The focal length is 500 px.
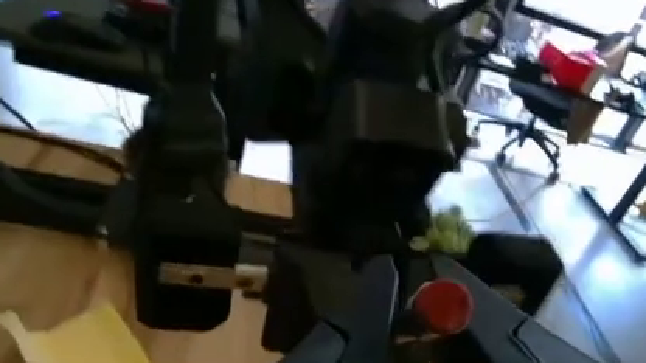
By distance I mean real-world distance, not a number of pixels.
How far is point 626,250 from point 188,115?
3.008 m

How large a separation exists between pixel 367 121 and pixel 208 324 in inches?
4.65

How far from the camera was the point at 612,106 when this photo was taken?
7.475ft

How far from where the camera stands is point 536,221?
276.3cm

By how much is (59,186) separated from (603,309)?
2.360 meters

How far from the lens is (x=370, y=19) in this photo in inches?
9.64

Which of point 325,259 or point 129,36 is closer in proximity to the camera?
point 325,259

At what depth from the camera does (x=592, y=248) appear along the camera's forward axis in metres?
2.687

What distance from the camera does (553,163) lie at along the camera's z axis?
337.1cm

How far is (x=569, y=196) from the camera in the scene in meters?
3.200

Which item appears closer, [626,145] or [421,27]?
[421,27]

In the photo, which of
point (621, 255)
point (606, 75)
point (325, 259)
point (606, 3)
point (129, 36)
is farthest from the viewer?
point (606, 3)

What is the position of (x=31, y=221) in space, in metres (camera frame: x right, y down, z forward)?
(-0.308, 0.043, 0.560)

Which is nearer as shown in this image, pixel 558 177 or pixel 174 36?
pixel 174 36

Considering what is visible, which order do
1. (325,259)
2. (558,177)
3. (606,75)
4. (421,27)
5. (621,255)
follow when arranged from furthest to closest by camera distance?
(558,177)
(621,255)
(606,75)
(421,27)
(325,259)

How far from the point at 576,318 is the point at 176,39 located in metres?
2.174

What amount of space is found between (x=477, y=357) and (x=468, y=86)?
3931 millimetres

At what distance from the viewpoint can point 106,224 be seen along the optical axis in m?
0.560

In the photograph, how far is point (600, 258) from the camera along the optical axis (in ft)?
8.564

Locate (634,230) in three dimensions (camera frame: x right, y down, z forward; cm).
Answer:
(197.0, 30.9, 301.7)

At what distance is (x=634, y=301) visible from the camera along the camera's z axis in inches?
92.53

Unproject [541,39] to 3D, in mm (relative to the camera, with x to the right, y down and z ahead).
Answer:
(1709, -1111, 3826)

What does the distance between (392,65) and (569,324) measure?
2184 mm
